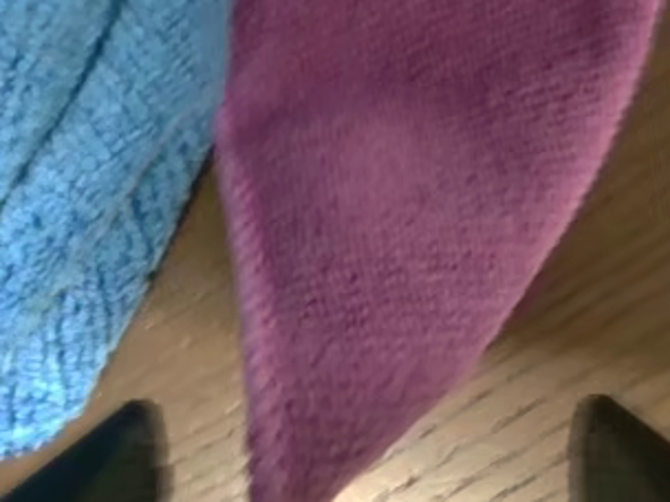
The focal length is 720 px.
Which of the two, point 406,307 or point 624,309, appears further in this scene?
point 624,309

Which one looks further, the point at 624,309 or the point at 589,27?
the point at 624,309

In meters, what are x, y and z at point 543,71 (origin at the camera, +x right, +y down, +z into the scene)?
(0.031, -0.027, 0.103)

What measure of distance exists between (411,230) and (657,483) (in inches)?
1.65

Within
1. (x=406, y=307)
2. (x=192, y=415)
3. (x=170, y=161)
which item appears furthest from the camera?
(x=192, y=415)

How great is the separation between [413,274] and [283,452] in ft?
0.090

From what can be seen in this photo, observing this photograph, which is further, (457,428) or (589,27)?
(457,428)

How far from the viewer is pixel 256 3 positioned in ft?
0.370

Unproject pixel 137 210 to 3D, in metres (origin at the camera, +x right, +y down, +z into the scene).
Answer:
(-0.033, -0.007, 0.120)

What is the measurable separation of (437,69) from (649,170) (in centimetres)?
4.7

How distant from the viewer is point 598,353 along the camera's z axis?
12.8 centimetres

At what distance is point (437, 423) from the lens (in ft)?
0.439

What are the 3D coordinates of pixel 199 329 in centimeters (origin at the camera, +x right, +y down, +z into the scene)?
(-2.6, 1.5, 13.9)

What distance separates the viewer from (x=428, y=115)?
0.102 metres

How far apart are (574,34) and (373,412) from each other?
0.205 feet

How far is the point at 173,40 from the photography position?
10.5 cm

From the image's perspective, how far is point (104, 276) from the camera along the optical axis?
0.405 feet

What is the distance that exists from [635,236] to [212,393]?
0.083 metres

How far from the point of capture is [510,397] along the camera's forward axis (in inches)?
5.17

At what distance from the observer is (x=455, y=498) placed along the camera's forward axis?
0.134 m

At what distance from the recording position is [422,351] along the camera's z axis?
0.303 ft

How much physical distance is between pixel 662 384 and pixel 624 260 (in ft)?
0.075

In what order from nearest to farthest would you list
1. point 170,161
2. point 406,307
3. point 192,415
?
point 406,307 < point 170,161 < point 192,415
